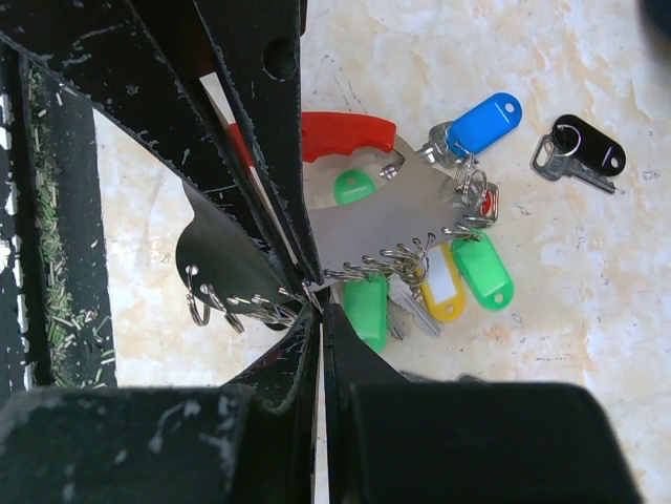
(1) Which is the more distant of pixel (483, 319) and pixel (211, 237)?
Solution: pixel (483, 319)
(2) From where this photo was taken, how far away is pixel (347, 163)?
Solution: 22.4 cm
(3) What's the range from the camera to pixel (539, 116)?
Solution: 23.4 cm
(4) How much distance lies between pixel (211, 237) and pixel (347, 163), point to point?
Solution: 10.2 cm
(5) Quick check: how far is pixel (483, 319) from pixel (539, 116)?
Solution: 12.1 cm
